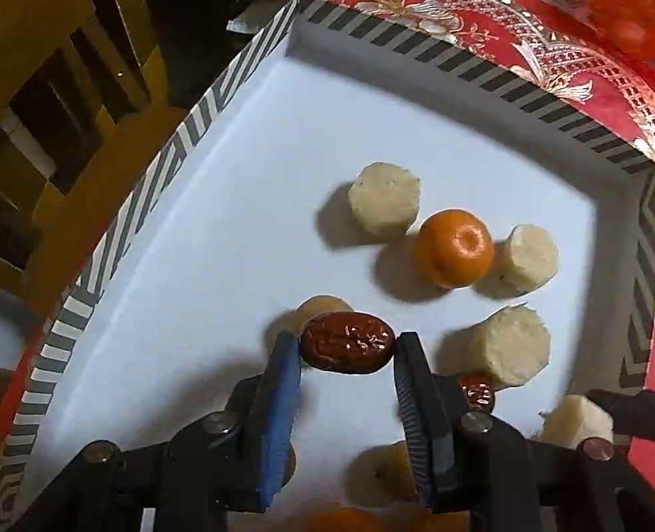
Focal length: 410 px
Query: how far past the point at (272, 442) is the point at (209, 252), depth-wise
In centimetres, please. Tell me briefly.
Result: With the point at (272, 442) set to zero depth, the point at (209, 252) sits at 9.4 centimetres.
Query: Measure how far the point at (272, 442) and the point at (359, 234) are from each other. In centimetres, please. Tell me briefly.
Result: The 3D distance between the point at (272, 442) and the point at (359, 234) comes to 11.6 centimetres.
Query: If I'm looking through this camera, how far away is the point at (257, 42), in centimetres? Tell me briefly.
Result: The point at (257, 42) lies at roughly 17.2 centimetres from the camera.
